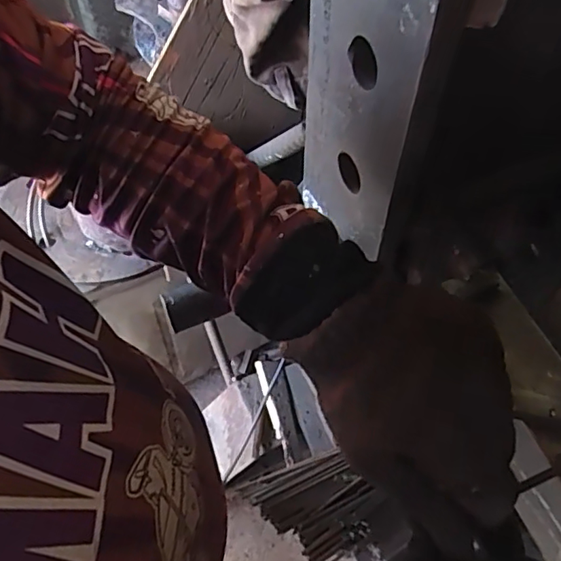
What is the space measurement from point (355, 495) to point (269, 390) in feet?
0.947

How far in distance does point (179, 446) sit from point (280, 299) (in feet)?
0.358

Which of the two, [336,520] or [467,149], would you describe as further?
[336,520]

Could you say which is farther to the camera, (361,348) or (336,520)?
(336,520)

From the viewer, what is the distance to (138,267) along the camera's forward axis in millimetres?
547

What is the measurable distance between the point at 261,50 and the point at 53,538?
1.244 feet

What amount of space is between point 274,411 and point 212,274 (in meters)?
0.795

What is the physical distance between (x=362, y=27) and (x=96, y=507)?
0.284 meters

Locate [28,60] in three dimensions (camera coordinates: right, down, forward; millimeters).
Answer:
(-127, -112, 263)

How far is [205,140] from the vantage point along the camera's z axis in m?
0.315

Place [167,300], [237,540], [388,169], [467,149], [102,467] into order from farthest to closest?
[237,540]
[467,149]
[167,300]
[388,169]
[102,467]

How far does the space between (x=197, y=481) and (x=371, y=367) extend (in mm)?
137

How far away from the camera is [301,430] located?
1.070 metres

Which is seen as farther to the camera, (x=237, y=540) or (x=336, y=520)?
(x=237, y=540)

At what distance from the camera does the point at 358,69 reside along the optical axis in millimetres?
319

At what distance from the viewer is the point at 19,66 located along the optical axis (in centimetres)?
25.9

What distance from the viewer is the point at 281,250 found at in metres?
0.285

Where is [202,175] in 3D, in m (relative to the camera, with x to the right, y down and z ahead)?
(-0.045, -0.062, 0.305)

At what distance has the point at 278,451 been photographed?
3.442ft

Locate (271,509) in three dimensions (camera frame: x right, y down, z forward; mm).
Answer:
(-13, 333, 824)

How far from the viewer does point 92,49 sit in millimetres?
303

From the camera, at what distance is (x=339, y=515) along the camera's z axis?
81.0cm

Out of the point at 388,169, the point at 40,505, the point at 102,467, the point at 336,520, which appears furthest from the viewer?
the point at 336,520
